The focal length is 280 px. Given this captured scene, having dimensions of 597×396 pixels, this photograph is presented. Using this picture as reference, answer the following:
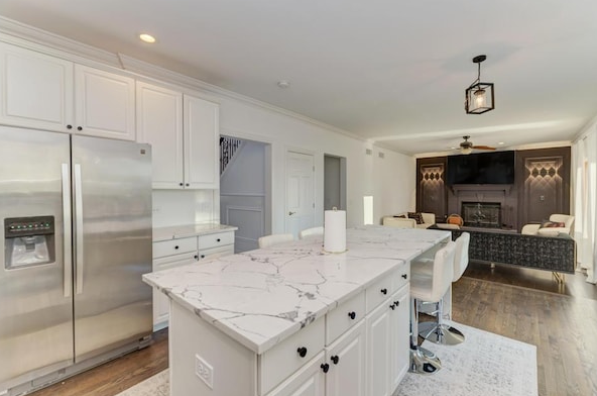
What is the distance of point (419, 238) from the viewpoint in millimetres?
2533

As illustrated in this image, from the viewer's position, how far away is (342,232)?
78.1 inches

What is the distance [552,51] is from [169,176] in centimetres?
377

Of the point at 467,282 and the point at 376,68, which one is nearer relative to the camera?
the point at 376,68

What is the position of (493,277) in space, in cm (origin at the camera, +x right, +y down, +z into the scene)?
(311, 126, 449)

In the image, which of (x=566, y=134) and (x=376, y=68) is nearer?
(x=376, y=68)

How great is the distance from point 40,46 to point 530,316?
17.0 ft

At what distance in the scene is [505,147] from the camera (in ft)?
26.7

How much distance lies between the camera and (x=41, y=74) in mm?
2096

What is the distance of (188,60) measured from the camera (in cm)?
272

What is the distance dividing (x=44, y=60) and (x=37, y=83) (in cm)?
19

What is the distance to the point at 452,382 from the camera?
2093 millimetres

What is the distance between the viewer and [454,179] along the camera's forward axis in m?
8.95

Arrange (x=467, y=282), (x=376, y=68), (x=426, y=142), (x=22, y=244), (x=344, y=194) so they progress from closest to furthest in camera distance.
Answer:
(x=22, y=244) → (x=376, y=68) → (x=467, y=282) → (x=344, y=194) → (x=426, y=142)

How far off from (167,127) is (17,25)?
4.04 feet

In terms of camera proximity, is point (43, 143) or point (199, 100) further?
point (199, 100)

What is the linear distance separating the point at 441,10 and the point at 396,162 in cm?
708

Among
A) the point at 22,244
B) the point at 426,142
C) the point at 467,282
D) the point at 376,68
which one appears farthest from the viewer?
the point at 426,142

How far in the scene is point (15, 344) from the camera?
6.29 ft

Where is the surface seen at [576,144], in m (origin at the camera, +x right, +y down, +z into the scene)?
(6.66, -1.27, 6.69)

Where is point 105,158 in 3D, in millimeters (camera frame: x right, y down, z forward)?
(-1519, -315, 2236)

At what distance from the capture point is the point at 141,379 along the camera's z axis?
84.2 inches

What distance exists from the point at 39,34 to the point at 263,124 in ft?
8.05
